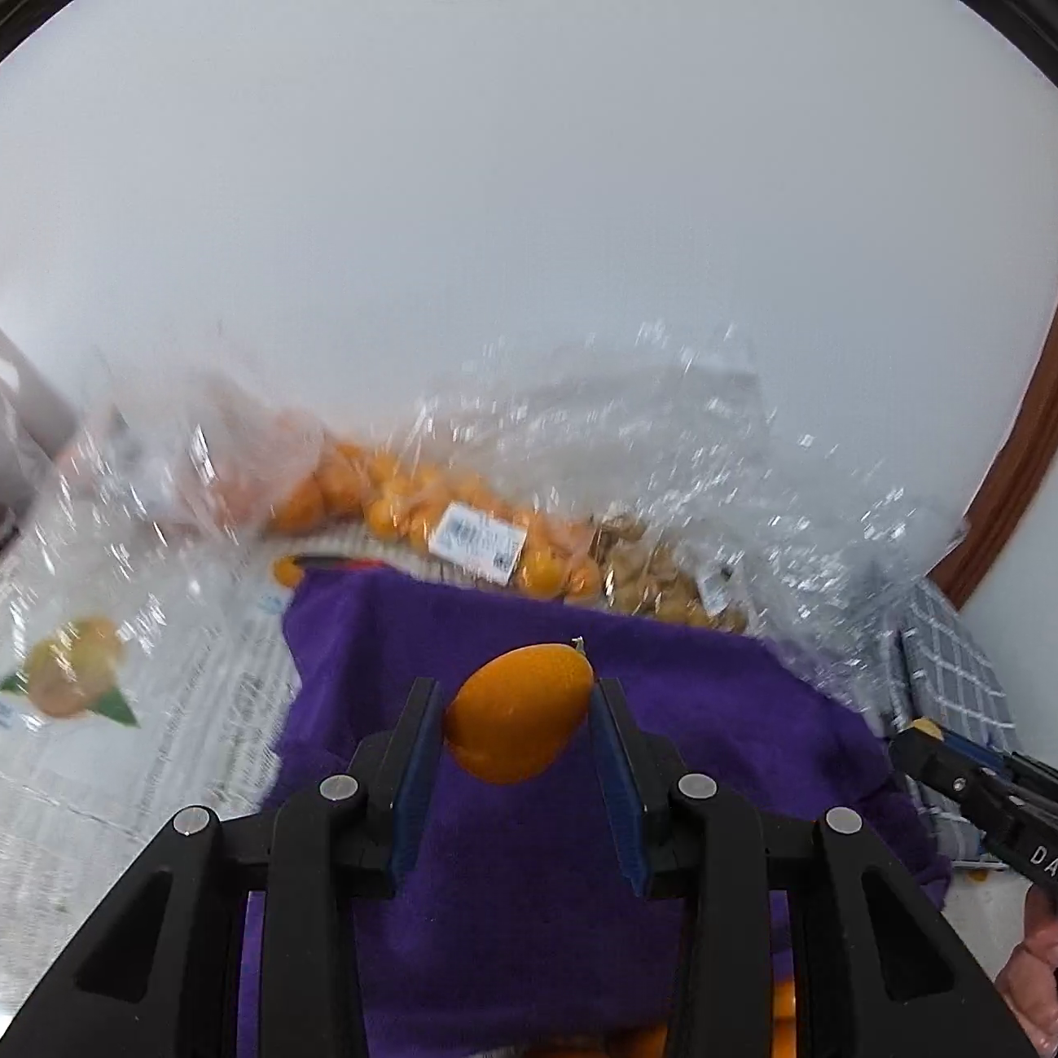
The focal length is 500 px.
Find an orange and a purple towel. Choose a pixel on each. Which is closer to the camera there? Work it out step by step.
Orange: at (516, 713), depth ≈ 11.1 cm
Purple towel: at (516, 934), depth ≈ 15.4 cm
Comparison: 11.1 < 15.4
Closer to the camera: orange
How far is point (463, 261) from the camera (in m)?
0.319
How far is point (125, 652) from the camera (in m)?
0.192
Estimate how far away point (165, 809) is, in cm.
14.6
